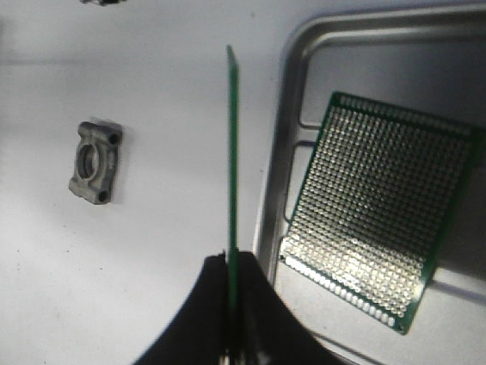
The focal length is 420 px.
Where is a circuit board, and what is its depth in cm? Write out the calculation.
Position in the image: (390, 167)
Edge pixels: (344, 299), (410, 110)
Size in pixels = sqrt((410 - 344)^2 + (299 - 110)^2) = 200 px
True size ≈ 7.9 cm
Distance from the camera = focal length * true size / size in pixels = 420 * 7.9 / 200 = 16.6 cm
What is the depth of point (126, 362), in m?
0.28
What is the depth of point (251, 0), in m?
0.22
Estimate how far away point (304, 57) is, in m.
0.19
